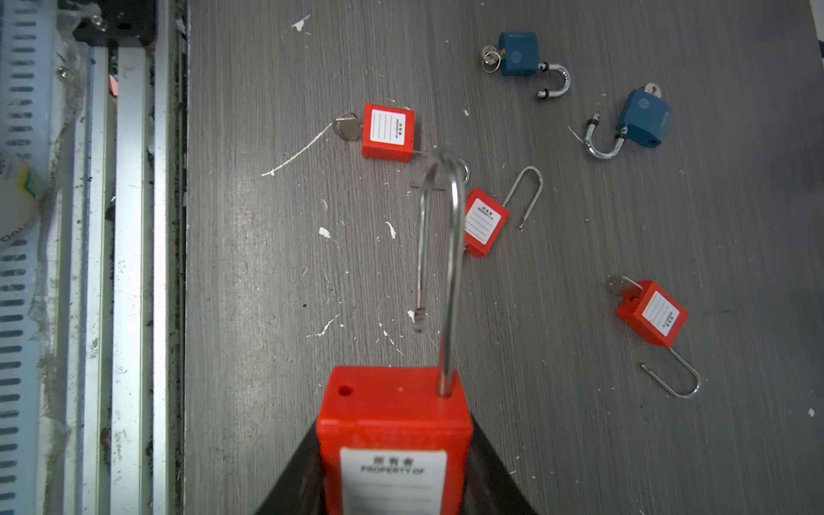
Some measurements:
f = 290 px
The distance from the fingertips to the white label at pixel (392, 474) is 0.021 m.
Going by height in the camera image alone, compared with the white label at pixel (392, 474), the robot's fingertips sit higher.
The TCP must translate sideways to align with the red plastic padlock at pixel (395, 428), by 0.001 m to the right.
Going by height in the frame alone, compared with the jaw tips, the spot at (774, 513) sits lower.
